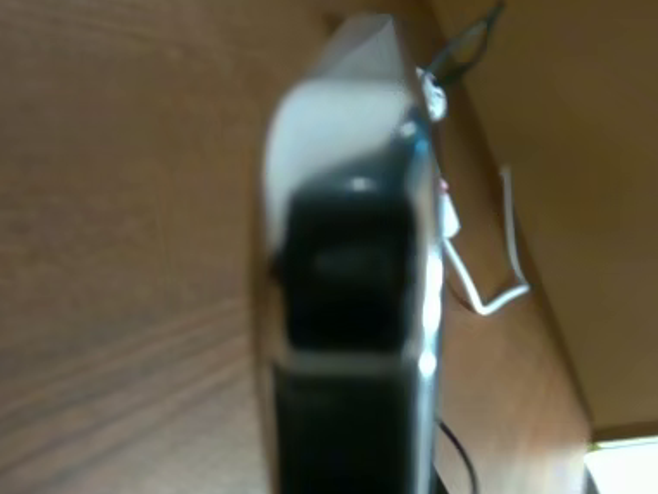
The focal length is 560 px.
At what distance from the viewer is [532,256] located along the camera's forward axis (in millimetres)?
835

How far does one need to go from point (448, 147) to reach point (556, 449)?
0.384 m

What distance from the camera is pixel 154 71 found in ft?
0.994

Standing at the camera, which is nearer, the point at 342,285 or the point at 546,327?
the point at 342,285

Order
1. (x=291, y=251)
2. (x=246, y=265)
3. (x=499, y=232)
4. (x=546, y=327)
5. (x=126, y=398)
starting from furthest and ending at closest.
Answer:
(x=546, y=327) > (x=499, y=232) > (x=246, y=265) > (x=126, y=398) > (x=291, y=251)

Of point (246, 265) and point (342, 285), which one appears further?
point (246, 265)

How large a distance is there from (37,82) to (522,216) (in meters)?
0.721

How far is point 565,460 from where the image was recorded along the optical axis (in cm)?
65.4

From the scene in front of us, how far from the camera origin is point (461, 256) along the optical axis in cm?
58.3

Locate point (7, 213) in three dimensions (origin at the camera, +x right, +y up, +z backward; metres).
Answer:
(-0.116, 0.012, -0.213)

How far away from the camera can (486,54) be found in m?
0.825

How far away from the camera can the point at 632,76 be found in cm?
71.7

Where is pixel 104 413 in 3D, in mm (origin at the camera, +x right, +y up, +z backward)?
(-83, -62, -214)

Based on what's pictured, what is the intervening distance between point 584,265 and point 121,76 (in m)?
0.710

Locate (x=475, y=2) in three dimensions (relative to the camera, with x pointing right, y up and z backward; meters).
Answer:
(0.219, 0.361, -0.821)

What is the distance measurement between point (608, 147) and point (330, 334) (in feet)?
2.628

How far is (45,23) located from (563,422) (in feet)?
2.293

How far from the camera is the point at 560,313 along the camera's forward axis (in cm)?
83.0

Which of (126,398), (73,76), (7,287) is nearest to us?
(7,287)

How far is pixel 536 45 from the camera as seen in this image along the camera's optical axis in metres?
0.780

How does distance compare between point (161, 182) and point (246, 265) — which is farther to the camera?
point (246, 265)

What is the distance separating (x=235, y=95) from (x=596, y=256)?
2.070 ft

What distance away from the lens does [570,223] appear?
0.797m
